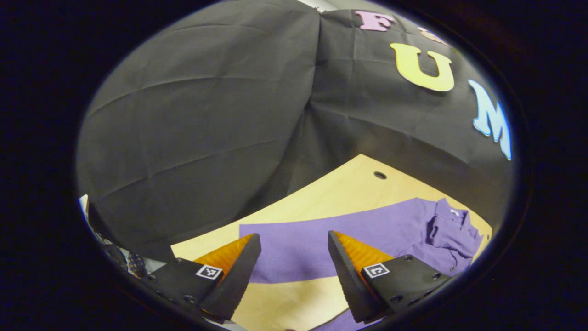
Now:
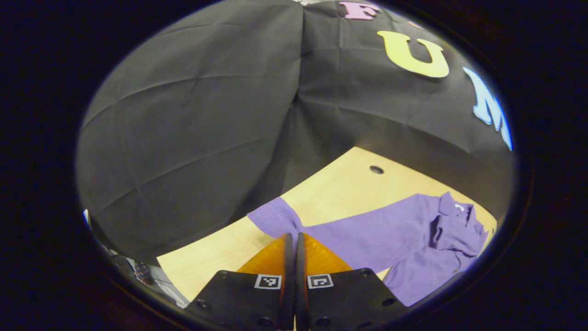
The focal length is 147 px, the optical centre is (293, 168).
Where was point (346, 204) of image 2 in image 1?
[353, 202]
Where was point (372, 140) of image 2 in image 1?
[377, 148]
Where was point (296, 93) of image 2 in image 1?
[309, 100]
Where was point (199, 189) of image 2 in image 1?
[209, 185]
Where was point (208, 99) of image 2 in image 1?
[228, 99]
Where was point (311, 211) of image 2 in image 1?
[323, 206]
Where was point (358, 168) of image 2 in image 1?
[363, 173]
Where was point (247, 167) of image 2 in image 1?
[257, 167]
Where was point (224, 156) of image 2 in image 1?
[237, 154]
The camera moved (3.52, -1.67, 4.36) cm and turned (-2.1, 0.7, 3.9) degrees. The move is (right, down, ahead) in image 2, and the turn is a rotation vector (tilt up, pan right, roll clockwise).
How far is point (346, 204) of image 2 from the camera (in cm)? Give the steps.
Same point in image 1: (353, 202)
Lens distortion: too large to triangulate
Depth by eye ≈ 30.8 cm
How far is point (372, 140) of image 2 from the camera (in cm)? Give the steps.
Same point in image 1: (377, 148)
Lens distortion: too large to triangulate
Depth by eye ≈ 59.7 cm
